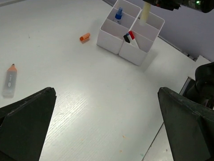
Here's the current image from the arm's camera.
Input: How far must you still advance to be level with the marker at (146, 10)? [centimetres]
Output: Around 39.4 cm.
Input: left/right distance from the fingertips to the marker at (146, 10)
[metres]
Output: 0.108 m right.
